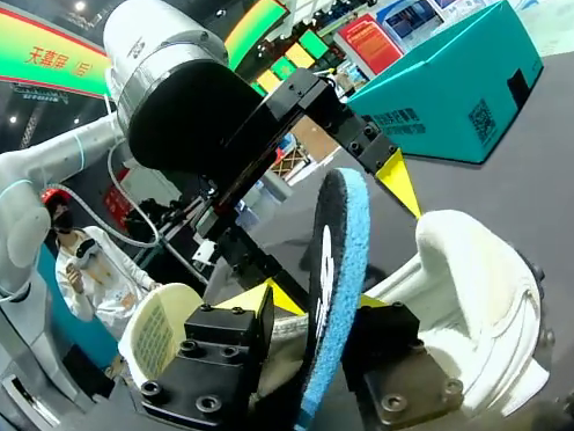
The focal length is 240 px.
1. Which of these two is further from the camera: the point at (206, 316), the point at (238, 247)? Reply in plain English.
The point at (238, 247).
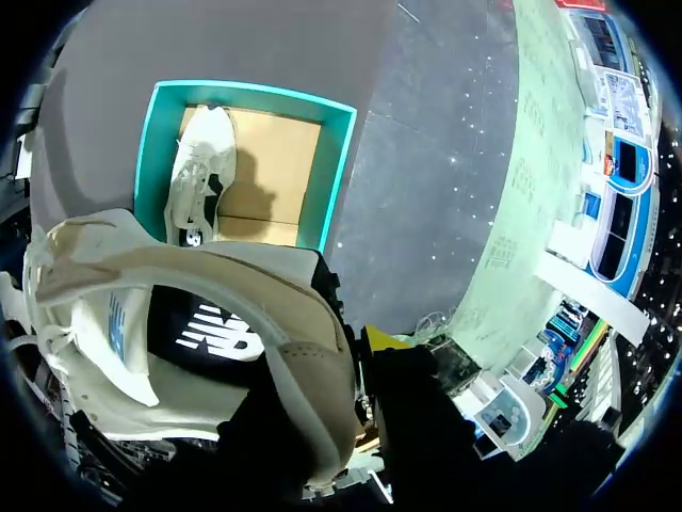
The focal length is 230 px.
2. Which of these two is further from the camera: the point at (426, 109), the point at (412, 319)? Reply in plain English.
The point at (412, 319).
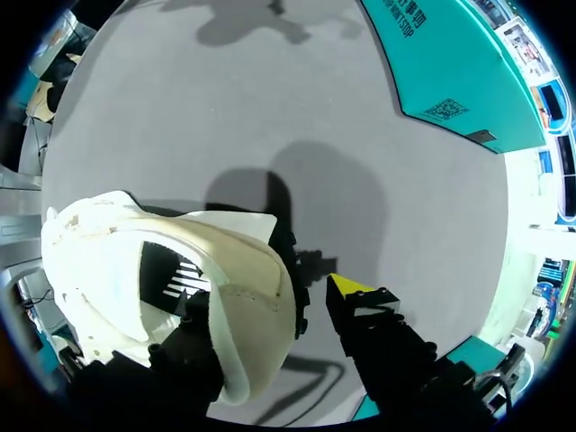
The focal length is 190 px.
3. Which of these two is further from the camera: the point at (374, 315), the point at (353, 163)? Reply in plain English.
The point at (353, 163).
